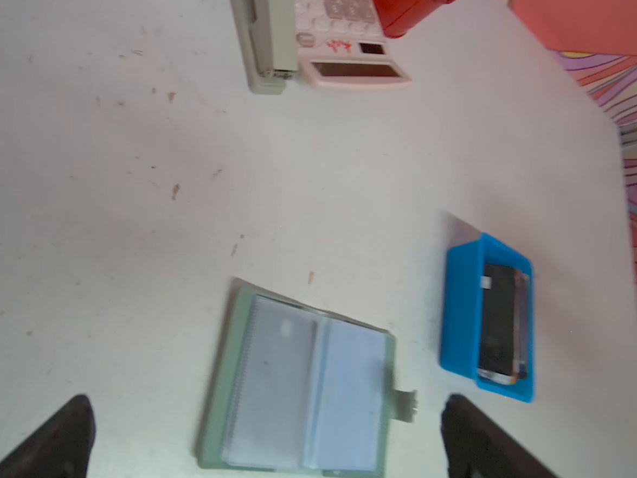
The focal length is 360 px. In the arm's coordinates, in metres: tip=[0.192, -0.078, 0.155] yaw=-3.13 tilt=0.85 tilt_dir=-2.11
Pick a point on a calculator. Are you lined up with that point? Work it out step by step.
Calculator: at (342, 44)
Going straight down, the gripper lands at: (137, 355)
Gap right in the image: about 0.146 m
Gap up in the image: about 0.231 m
Image right, in the arm's axes = (cos(yaw), sin(yaw)) = (cos(-3.13), sin(-3.13)) = (-1.000, -0.012)
Image up, in the arm's axes = (-sin(yaw), cos(yaw)) = (0.012, -1.000)
Move = gap right * image right + gap up * image up = 0.146 * (-1.000, -0.012) + 0.231 * (0.012, -1.000) = (-0.143, -0.233) m
New position = tip + move = (0.192, -0.078) + (-0.143, -0.233) = (0.049, -0.311) m
Distance to move = sqrt((-0.143)^2 + (-0.233)^2) = 0.273 m
Lined up (within 0.02 m)? 0.273 >= 0.02, so no
